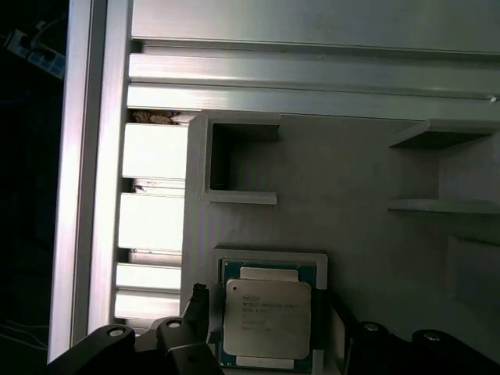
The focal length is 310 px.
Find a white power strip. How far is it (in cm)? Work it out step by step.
Position in the image: (55, 66)
Endpoints: (32, 63), (42, 44)
Size in the image = √((42 - 32)² + (63 - 44)²) = 21 px
Actual size ≈ 7.3 cm
Distance from the camera = focal length × actual size / size in the image = 310 × 7.3 / 21 = 107.8 cm
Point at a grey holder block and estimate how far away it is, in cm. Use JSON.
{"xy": [436, 133], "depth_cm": 13.0}
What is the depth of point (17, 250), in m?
1.02
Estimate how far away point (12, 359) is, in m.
1.04
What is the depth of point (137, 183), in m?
0.18
